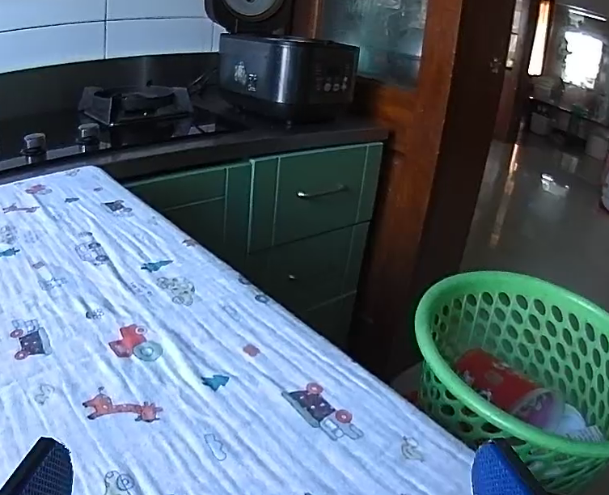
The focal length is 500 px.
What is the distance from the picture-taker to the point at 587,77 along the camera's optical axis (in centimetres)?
453.2

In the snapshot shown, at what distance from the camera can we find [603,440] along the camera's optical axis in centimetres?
43.5

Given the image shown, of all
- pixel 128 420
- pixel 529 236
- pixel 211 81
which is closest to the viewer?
pixel 128 420

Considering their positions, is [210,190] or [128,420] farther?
[210,190]

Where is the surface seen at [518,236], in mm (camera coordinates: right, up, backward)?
(1251, 87, -2733)

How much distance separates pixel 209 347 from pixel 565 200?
3.855m

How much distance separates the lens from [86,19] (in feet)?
3.565

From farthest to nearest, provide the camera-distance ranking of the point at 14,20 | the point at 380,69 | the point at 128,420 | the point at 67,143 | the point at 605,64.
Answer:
the point at 605,64, the point at 380,69, the point at 14,20, the point at 67,143, the point at 128,420

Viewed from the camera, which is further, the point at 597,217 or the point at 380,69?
the point at 597,217

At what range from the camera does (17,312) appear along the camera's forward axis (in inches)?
13.99

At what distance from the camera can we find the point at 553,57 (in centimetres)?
475.6

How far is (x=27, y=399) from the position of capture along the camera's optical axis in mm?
275

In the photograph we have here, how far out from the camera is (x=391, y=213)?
1283 mm

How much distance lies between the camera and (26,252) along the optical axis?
444 mm

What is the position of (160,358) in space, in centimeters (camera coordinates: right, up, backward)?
(-10.0, -7.6, -33.0)

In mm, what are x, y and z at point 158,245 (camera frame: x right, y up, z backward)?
(-144, 4, -483)

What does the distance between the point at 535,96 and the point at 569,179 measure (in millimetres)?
1466

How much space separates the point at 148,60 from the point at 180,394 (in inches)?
45.91

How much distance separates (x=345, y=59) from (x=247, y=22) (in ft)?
0.967

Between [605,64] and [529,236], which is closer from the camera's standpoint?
[529,236]

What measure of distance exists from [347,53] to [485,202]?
93.05 inches

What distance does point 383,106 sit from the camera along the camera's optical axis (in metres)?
1.221

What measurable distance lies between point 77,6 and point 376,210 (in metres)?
0.943
